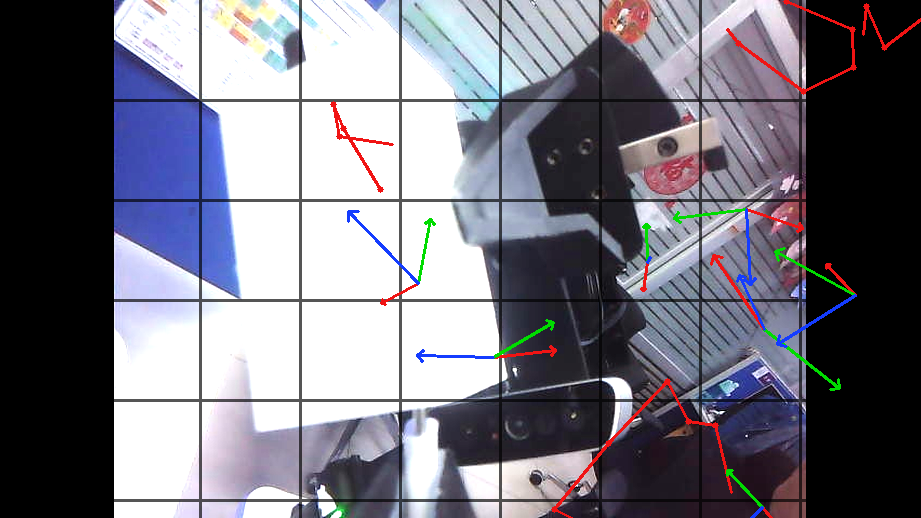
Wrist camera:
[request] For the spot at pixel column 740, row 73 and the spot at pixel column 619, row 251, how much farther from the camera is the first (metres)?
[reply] 1.89
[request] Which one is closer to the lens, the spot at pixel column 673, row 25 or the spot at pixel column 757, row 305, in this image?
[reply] spot at pixel column 673, row 25
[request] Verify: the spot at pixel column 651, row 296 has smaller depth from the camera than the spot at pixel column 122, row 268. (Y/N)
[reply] N
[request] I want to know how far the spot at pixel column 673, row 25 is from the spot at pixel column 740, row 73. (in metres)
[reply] 0.42
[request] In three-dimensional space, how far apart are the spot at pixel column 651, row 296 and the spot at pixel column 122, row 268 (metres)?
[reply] 2.52
